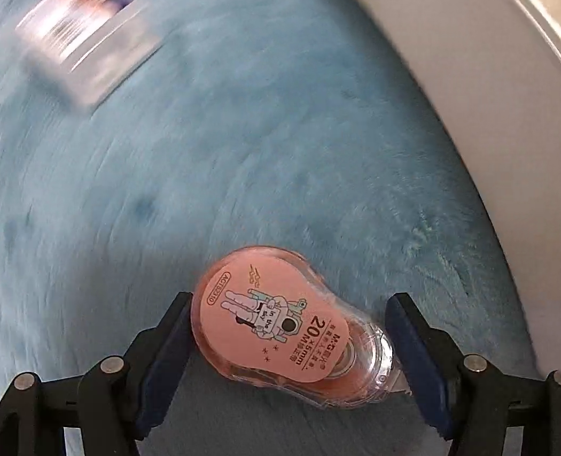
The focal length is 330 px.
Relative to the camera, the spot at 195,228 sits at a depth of 4.9in.
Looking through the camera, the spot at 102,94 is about 5.4in away.
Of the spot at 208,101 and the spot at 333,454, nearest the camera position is the spot at 333,454.
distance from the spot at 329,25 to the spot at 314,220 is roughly 4.4in
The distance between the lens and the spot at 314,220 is 5.1in.
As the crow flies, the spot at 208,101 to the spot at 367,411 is 5.8in.
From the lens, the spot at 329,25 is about 6.0in away.
